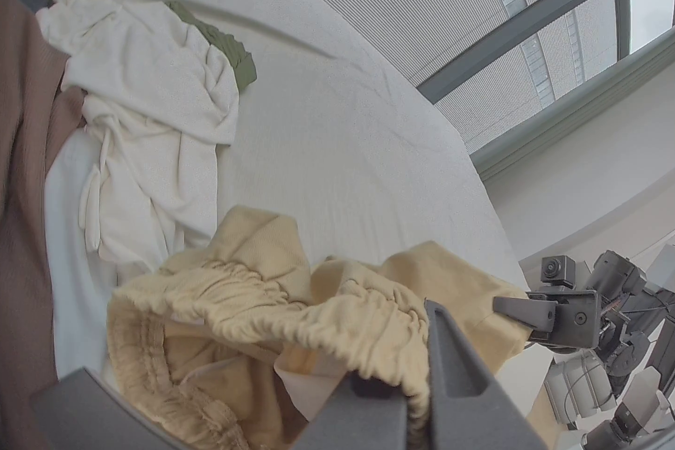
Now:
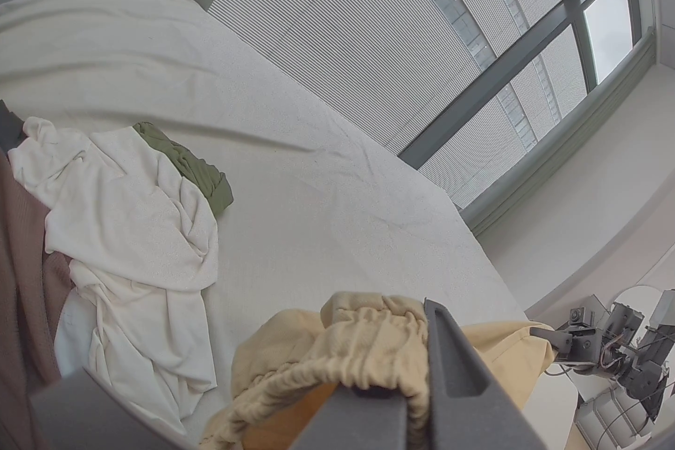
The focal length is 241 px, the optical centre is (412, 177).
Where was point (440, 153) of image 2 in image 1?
[457, 93]
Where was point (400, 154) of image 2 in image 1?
[417, 86]
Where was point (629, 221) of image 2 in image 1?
[631, 197]
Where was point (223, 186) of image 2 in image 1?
[248, 63]
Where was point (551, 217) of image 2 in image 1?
[556, 177]
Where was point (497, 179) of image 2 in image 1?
[510, 129]
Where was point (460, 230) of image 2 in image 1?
[468, 168]
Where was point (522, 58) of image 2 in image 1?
[555, 9]
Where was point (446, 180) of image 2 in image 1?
[459, 121]
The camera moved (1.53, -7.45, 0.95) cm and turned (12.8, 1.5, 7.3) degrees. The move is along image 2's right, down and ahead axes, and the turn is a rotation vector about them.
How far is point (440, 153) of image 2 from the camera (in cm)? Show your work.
Match in image 1: (457, 93)
Lens distortion: small
Without the rotation = (457, 93) rotated by (-12.8, -1.5, -7.3) degrees = (441, 146)
Parallax in y = 146 - 153 = -7 px, too small to triangulate
Depth by eye ≈ 158.3 cm
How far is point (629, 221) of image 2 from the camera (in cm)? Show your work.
Match in image 1: (631, 197)
Lens distortion: too large to triangulate
Depth by eye ≈ 152.2 cm
